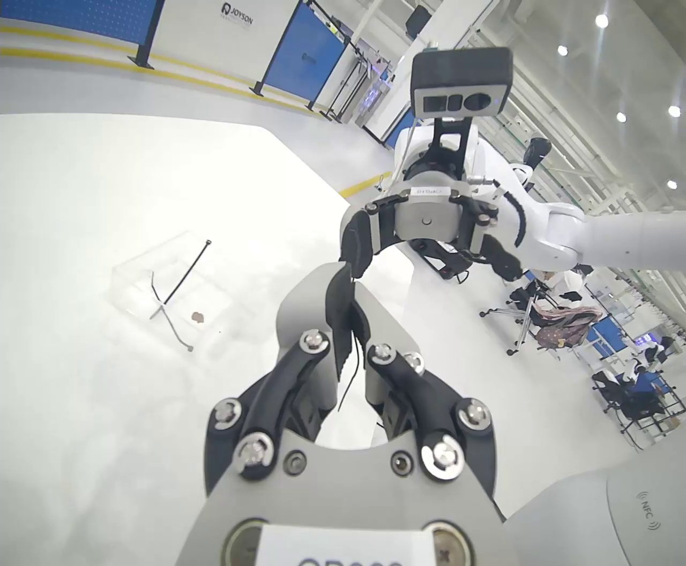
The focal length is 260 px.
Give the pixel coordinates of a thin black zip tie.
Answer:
[357, 363]

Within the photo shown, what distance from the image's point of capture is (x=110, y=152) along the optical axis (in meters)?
0.322

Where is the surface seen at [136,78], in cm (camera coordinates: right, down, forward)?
(-151.3, -146.0, 167.6)

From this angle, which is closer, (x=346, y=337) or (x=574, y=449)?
(x=346, y=337)

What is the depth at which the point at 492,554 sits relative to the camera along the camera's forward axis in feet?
0.141

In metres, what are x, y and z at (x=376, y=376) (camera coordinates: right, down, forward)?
(0.010, 0.032, 0.087)

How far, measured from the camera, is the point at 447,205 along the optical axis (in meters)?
0.206

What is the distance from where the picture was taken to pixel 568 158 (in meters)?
4.365

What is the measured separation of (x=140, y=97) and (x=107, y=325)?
7.314 ft

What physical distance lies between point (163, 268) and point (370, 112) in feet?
17.836

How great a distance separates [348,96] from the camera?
4.428 m

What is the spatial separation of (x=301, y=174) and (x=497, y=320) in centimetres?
302.3

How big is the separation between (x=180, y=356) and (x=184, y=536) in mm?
134

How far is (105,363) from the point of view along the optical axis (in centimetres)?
19.3

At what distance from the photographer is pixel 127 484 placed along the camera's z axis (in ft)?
0.521

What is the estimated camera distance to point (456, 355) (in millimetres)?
1972

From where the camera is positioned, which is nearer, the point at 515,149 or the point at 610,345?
the point at 610,345
